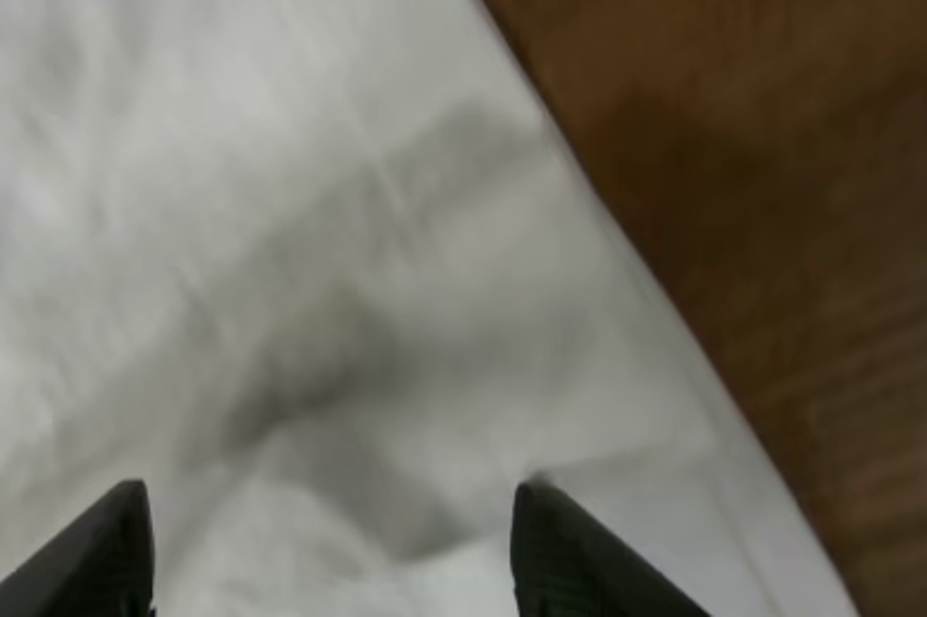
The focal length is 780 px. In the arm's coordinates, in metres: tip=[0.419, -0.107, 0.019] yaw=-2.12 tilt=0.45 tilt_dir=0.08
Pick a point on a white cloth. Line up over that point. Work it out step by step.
White cloth: at (96, 201)
Spot straight below the gripper: (400, 443)
Error right in the picture ≈ -0.054 m
Error up in the picture ≈ 0.038 m
Picture right, in the arm's axes = (cos(yaw), sin(yaw)) = (cos(-2.12), sin(-2.12)) = (-0.522, -0.853)
Picture up, in the arm's axes = (-sin(yaw), cos(yaw)) = (0.853, -0.522)
Move = error right × picture right + error up × picture up = -0.054 × (-0.522, -0.853) + 0.038 × (0.853, -0.522) = (0.061, 0.026) m
Target = tip + move = (0.419, -0.107) + (0.061, 0.026) = (0.480, -0.081) m
Distance to move = √(0.061² + 0.026²) = 0.066 m
Already lined up (within 0.02 m)? 0.066 ≥ 0.02, so no
